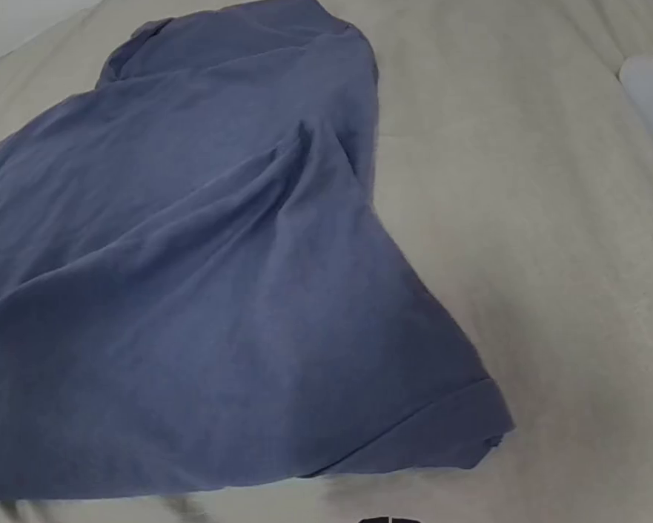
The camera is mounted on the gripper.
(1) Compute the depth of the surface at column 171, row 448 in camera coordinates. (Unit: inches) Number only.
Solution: 6
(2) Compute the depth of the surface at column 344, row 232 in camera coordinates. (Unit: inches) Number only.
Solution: 8
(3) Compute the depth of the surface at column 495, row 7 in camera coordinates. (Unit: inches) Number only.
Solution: 12
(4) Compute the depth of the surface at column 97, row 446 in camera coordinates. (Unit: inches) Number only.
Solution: 7
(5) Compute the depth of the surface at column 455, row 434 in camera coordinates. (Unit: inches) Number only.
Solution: 5
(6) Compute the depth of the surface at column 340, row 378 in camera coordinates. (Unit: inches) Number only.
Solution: 6
